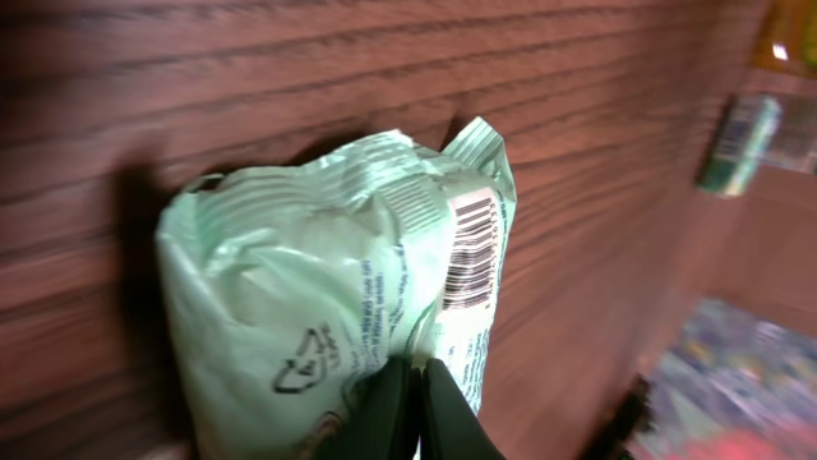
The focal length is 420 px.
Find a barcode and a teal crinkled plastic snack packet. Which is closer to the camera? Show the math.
Barcode: at (472, 266), depth: about 8.9 cm
Teal crinkled plastic snack packet: at (329, 260), depth: about 6.4 cm
Comparison: 6.4 < 8.9
Closer to the camera: teal crinkled plastic snack packet
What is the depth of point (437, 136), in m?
0.10
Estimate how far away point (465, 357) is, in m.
0.10
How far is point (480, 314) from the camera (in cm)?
9.7
